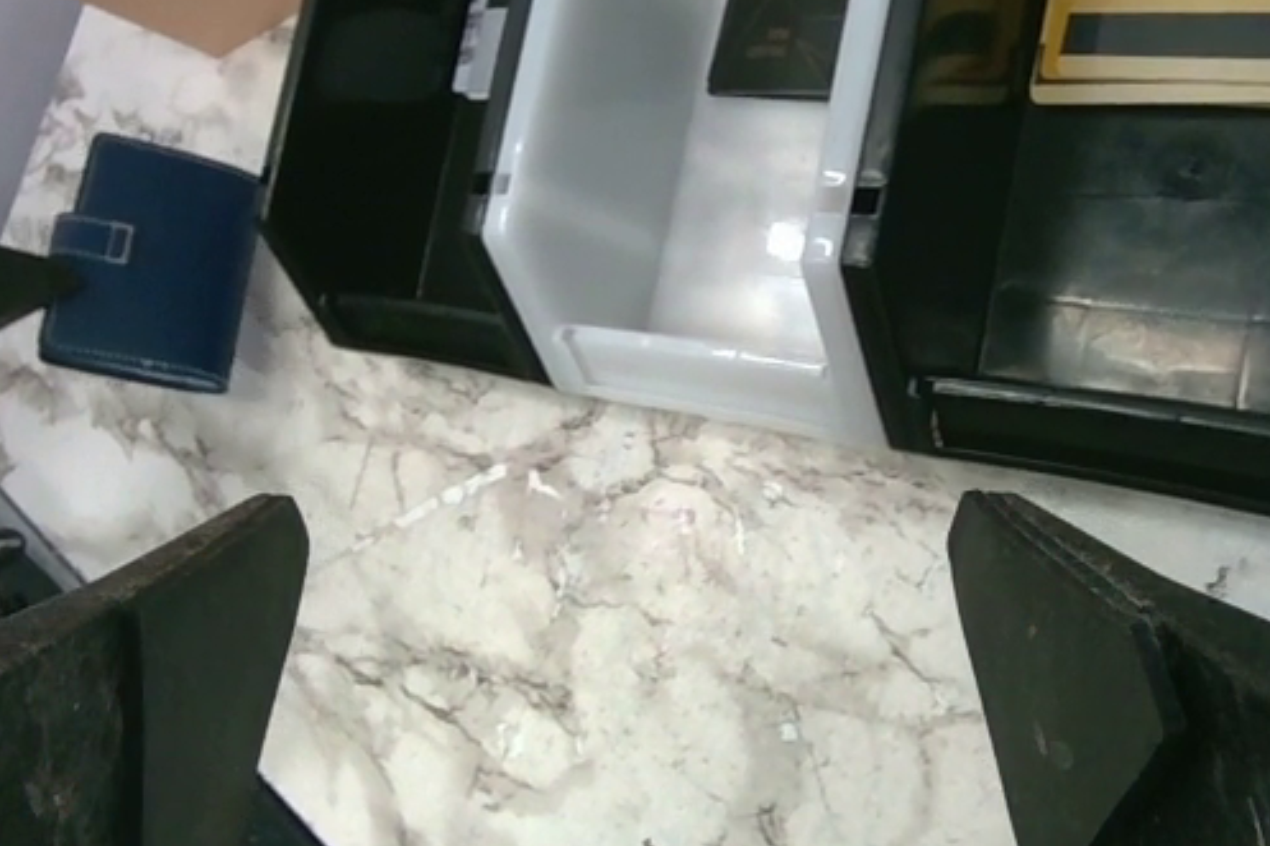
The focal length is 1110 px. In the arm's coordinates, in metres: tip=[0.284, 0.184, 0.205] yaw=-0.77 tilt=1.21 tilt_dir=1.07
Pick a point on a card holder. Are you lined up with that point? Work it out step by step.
Card holder: pixel (157, 233)
Where the gripper would land if lowered straight down: (1045, 579)
Offset right in the image ≈ -0.346 m
Offset up in the image ≈ 0.157 m
Image right, in the arm's axes = (cos(yaw), sin(yaw)) = (cos(-0.77), sin(-0.77)) = (0.718, -0.696)
Image up, in the arm's axes = (-sin(yaw), cos(yaw)) = (0.696, 0.718)
Move = offset right × image right + offset up × image up = -0.346 × (0.718, -0.696) + 0.157 × (0.696, 0.718) = (-0.139, 0.354) m
Target = tip + move = (0.284, 0.184) + (-0.139, 0.354) = (0.145, 0.538) m
Length of the move = √((-0.139)² + 0.354²) = 0.380 m
Lined up (within 0.02 m)? 0.380 ≥ 0.02, so no
